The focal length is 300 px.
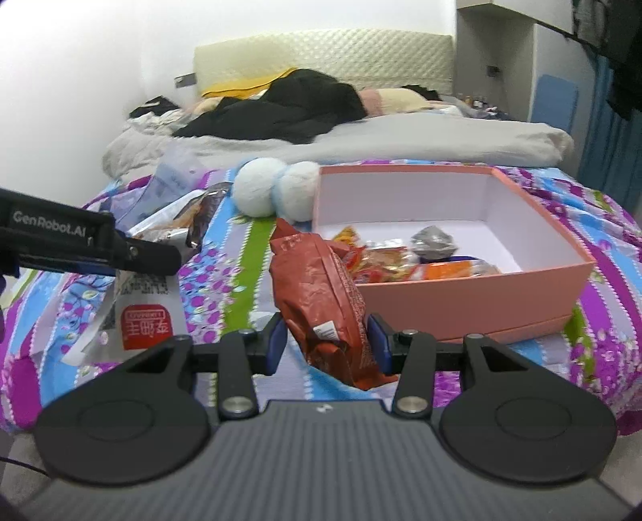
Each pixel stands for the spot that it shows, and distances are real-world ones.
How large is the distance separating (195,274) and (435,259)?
1.304 ft

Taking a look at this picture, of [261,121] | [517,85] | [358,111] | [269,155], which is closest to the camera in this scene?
[269,155]

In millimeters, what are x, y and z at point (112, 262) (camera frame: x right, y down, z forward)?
(-87, 6, 98)

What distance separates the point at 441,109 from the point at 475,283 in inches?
45.13

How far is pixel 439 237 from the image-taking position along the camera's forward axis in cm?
44.9

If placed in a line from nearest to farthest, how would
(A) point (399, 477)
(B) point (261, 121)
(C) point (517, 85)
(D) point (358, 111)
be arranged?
(A) point (399, 477) < (B) point (261, 121) < (D) point (358, 111) < (C) point (517, 85)

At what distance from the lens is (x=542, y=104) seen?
4.497ft

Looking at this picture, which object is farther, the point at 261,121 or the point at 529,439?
the point at 261,121

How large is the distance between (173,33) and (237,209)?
1.95m

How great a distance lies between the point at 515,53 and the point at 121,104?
106.69 inches

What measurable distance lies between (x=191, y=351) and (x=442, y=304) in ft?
0.78

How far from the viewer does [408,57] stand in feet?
5.50

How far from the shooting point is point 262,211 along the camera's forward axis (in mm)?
581

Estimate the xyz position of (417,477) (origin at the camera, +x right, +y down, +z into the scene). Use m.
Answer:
(0.015, 0.037, 0.036)

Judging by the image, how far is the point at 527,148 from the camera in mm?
797

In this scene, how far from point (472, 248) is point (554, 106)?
1.64 m

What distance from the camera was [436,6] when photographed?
1499 millimetres

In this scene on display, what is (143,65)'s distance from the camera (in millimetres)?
1611

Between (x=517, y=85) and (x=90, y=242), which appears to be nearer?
(x=90, y=242)

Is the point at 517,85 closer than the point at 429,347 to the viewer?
No

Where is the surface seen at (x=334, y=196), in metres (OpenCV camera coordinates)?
(0.014, -0.094, 0.531)

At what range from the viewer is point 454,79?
1774mm

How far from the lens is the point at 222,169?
71.2cm
